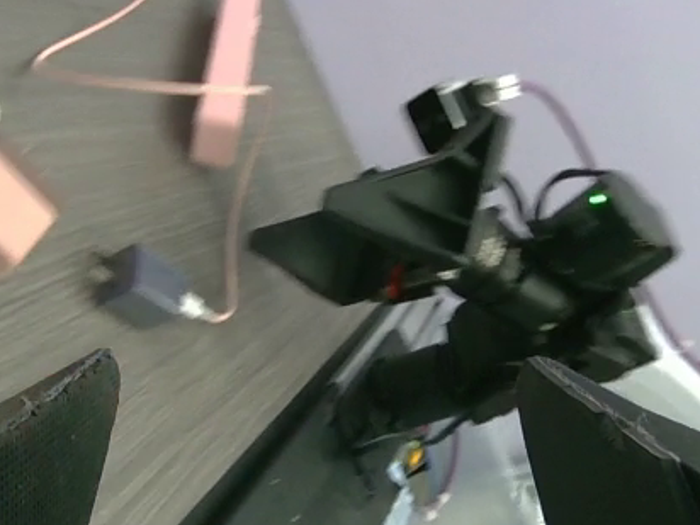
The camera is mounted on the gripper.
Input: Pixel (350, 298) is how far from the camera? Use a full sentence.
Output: Pixel (350, 298) sits 0.441 m from the camera.
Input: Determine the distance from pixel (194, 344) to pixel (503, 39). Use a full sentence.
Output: Pixel (194, 344) and pixel (503, 39) sit about 0.548 m from each other.
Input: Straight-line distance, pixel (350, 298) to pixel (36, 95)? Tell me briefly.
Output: Straight-line distance, pixel (350, 298) to pixel (36, 95): 0.219 m.
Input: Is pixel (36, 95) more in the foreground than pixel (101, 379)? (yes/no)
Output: No.
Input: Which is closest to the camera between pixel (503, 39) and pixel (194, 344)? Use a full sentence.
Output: Pixel (503, 39) and pixel (194, 344) differ in depth, and the closer of them is pixel (194, 344).
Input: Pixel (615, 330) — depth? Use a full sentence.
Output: The camera depth at pixel (615, 330) is 0.452 m.
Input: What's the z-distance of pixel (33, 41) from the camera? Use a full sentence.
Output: Pixel (33, 41) has a depth from the camera of 0.353 m.
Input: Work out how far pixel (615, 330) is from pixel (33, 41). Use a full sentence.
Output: Taking depth into account, pixel (615, 330) and pixel (33, 41) are 0.398 m apart.
